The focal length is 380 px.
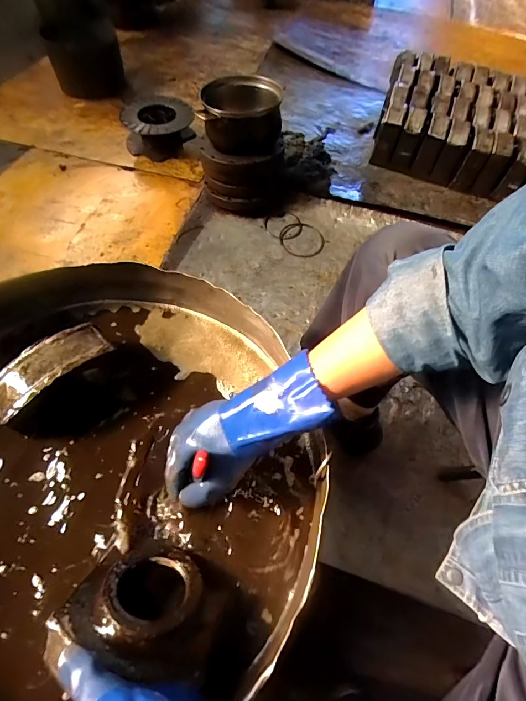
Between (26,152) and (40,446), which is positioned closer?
(40,446)

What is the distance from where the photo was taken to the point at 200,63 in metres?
1.65

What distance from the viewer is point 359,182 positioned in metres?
1.28

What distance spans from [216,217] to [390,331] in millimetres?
926

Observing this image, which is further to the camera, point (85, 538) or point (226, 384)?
point (226, 384)

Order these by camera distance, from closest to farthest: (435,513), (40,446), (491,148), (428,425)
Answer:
(40,446) < (435,513) < (428,425) < (491,148)

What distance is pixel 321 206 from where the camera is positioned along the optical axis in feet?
3.87

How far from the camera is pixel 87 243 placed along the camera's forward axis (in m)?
1.17

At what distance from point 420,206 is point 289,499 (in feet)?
3.67

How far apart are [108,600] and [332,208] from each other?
3.629 ft

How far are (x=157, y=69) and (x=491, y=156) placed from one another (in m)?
1.47

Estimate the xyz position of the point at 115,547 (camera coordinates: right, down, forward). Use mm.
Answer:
(-173, 232, 463)

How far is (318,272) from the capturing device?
1.08m

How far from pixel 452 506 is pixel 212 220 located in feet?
3.15

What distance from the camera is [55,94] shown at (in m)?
1.60

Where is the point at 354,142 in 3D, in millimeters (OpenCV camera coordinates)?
(337, -765, 1384)

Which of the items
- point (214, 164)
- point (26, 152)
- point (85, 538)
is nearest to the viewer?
point (85, 538)

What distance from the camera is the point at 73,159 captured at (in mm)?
1380

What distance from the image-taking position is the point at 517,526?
0.26 m

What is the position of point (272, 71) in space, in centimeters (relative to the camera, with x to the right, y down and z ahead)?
(4.1, -112.9, 152.4)

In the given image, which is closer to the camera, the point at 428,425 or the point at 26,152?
the point at 428,425

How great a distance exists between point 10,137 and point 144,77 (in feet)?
2.12

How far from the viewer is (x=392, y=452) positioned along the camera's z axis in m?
0.85
